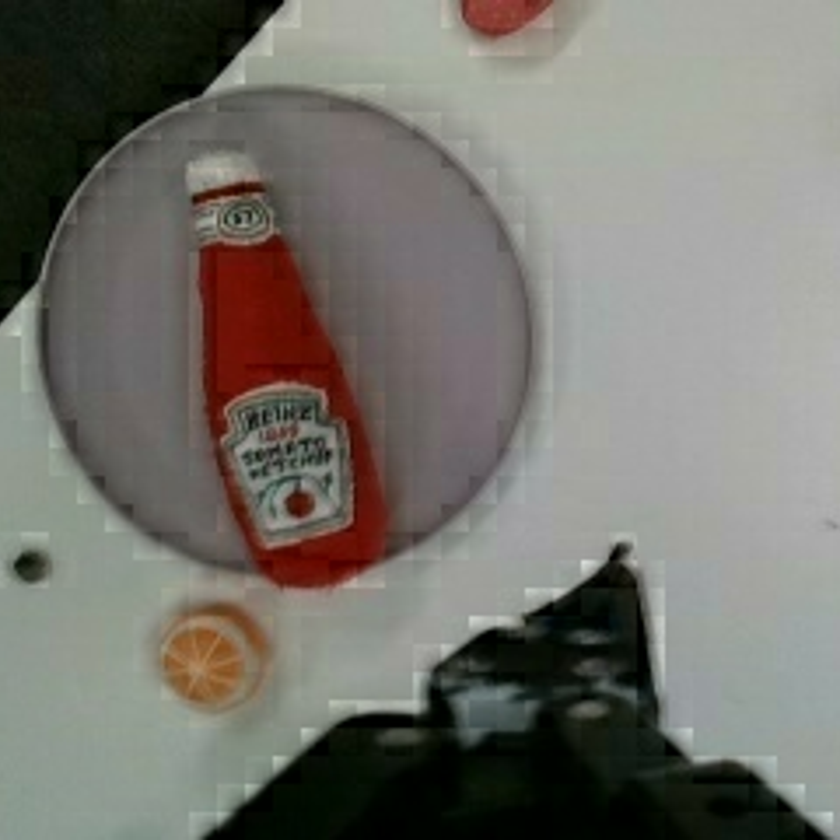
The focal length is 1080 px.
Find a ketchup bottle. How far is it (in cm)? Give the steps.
Pixel: (278, 411)
Endpoints: (204, 155), (331, 581)
Apparent size = √((331 - 204)² + (581 - 155)²) = 445 px
Real size ≈ 22.2 cm
Distance = focal length · real size / apparent size = 1080 · 22.2 / 445 = 53.9 cm
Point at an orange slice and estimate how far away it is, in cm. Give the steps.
Pixel: (211, 652)
Endpoints: (162, 658), (267, 658)
Apparent size = 267 - 162 = 105 px
Real size ≈ 5.2 cm
Distance = focal length · real size / apparent size = 1080 · 5.2 / 105 = 53.5 cm
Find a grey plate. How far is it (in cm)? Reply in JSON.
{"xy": [124, 348], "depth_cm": 55.3}
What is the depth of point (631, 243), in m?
0.570
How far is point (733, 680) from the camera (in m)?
0.572
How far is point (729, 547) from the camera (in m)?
0.571
